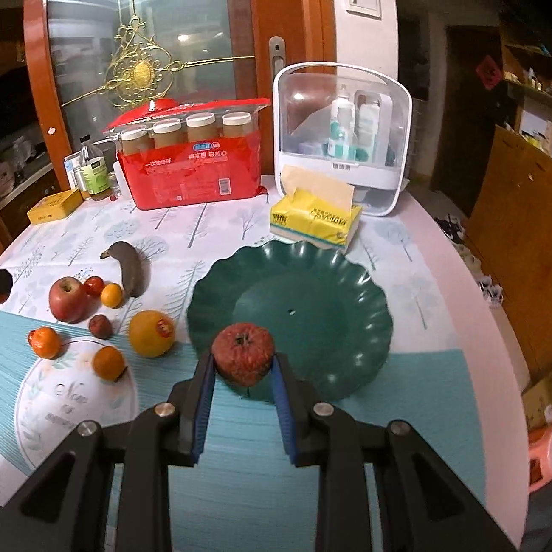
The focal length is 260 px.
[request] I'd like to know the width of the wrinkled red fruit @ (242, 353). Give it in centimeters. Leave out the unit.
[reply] 2.8
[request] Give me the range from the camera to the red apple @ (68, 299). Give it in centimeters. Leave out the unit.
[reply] 29.5
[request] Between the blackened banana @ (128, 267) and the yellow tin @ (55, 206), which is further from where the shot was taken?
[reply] yellow tin
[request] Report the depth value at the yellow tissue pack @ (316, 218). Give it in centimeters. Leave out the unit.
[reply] 36.8
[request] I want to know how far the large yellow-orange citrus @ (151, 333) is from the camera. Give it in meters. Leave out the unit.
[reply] 0.256
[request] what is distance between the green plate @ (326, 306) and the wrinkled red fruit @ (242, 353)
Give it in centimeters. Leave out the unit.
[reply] 22.3
